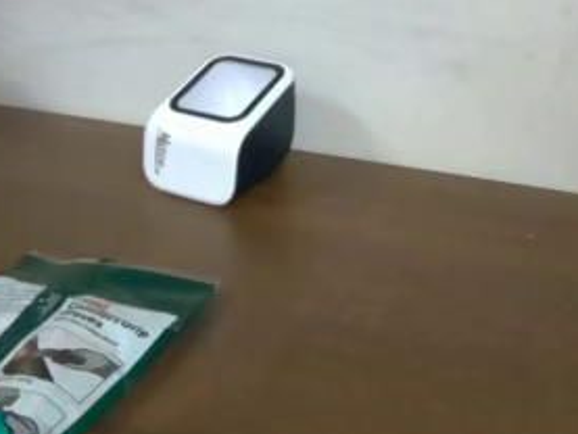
Question: Give me the depth of the surface at (247, 136). A rough figure will do.
Answer: 541 millimetres

Question: Find how much deeper the surface at (122, 51) is than the surface at (28, 395) in this image. A rough figure will do.
Answer: 369 millimetres

Question: What is the depth value of the surface at (105, 414)? A rough figure will do.
Answer: 347 millimetres

Question: Guess how far the surface at (245, 149) is from the lens. A rough figure will do.
Answer: 544 millimetres

Question: Distance of the surface at (88, 180) from the lens? A rough figure will do.
Answer: 599 millimetres

Question: What depth would a depth sensor at the camera report for the surface at (132, 90)? A rough figure will do.
Answer: 710 millimetres

Question: Give an estimate of the distance between the surface at (105, 414) and the surface at (132, 90). A rough figure will do.
Answer: 433 millimetres

Question: I want to know how far the surface at (245, 149) is from the surface at (88, 180). A rough figure will do.
Answer: 147 millimetres

